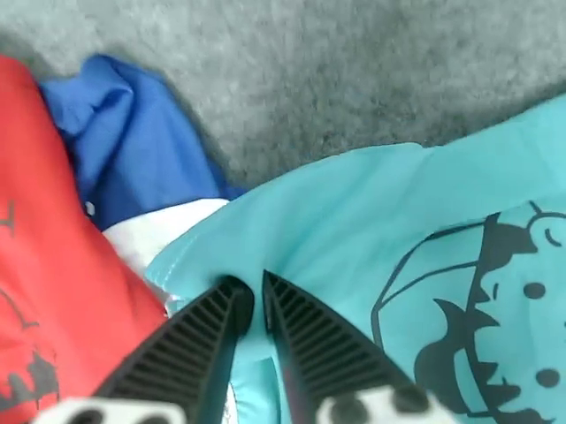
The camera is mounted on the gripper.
How far off is the spot at column 419, row 260 from whoever took this picture? Round it. Tell me briefly. -> Roughly 7 inches.
If I drew a straight line from the spot at column 508, row 35 to the spot at column 466, row 209, how long would it be? Round it. Tell me briefly. -> Approximately 4 inches.
Please report the distance between the lens and the spot at column 323, row 63. Round it. Tell me briefly. -> Somewhere near 8 inches.
Estimate the distance between the camera and the spot at column 466, row 209. Round it. Tell me briefly. -> 7 inches or so.
How far back from the lens is the spot at column 185, row 367? Round it. Answer in a sentence. -> The spot at column 185, row 367 sits about 3 inches away.
Less than 3.5 inches from the camera: is that where the spot at column 437, row 136 is? -> No
